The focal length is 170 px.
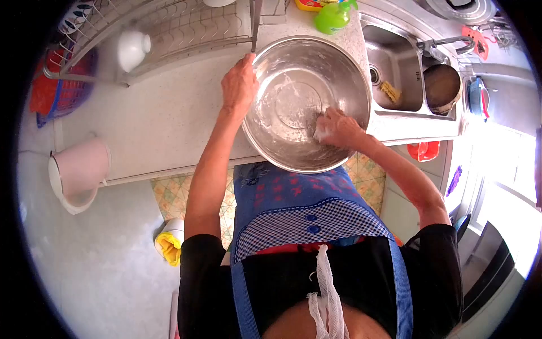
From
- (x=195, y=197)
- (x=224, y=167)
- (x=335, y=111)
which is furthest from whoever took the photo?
(x=335, y=111)

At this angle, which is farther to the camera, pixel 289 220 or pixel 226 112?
pixel 226 112

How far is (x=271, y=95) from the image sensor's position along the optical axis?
1.382 feet

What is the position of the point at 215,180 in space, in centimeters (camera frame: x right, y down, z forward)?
(-11.6, 2.1, 28.1)

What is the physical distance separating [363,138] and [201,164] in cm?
31.0

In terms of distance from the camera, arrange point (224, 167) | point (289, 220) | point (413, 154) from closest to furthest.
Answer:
point (289, 220), point (224, 167), point (413, 154)

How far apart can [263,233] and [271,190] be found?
5.14 inches

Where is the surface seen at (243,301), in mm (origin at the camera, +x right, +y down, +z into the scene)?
(-45, 150, 150)

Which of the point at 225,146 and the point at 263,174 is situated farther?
the point at 263,174

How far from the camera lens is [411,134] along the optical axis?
1.818 feet

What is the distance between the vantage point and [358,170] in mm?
1495

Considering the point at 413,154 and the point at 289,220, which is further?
the point at 413,154

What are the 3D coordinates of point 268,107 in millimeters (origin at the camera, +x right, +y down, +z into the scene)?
(-38, -156, 430)

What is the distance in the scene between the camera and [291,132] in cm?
46.0

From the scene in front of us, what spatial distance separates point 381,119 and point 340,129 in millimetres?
261

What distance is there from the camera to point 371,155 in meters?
0.312

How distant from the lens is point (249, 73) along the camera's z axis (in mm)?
269

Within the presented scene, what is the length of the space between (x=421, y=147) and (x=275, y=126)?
941 mm

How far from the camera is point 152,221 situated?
1049 mm

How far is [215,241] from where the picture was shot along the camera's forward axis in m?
0.257

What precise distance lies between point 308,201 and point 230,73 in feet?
0.856

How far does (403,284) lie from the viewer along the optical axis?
129 millimetres

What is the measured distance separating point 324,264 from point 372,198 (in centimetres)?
177.8
